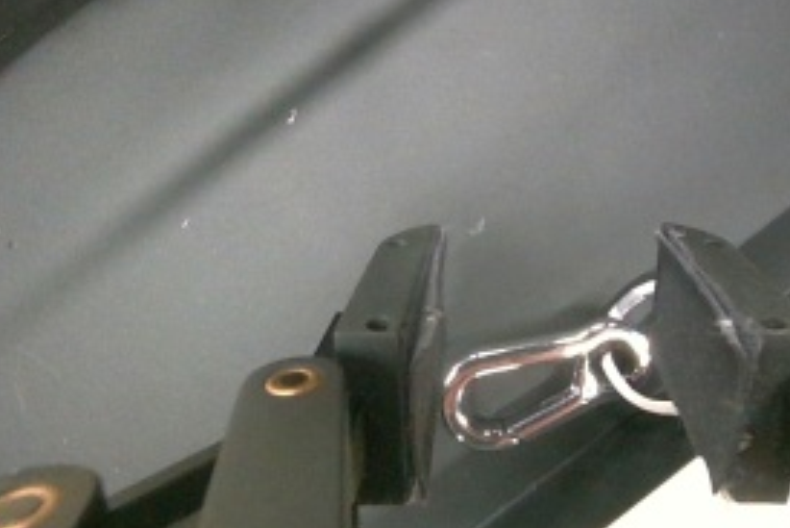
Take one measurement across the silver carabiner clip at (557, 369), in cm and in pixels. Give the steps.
Actual size: about 1.9 cm
Edge pixels: (544, 337), (576, 414)
Size in pixels = sqrt((576 - 544)^2 + (414 - 337)^2) = 83 px
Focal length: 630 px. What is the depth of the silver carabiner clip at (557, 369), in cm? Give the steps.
Distance from the camera = focal length * actual size / size in pixels = 630 * 1.9 / 83 = 14.4 cm
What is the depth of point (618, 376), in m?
0.140
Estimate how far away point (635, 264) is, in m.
0.146
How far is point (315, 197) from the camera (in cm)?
14.0
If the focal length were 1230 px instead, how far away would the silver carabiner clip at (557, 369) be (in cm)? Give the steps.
Distance from the camera = focal length * actual size / size in pixels = 1230 * 1.9 / 83 = 28.2 cm
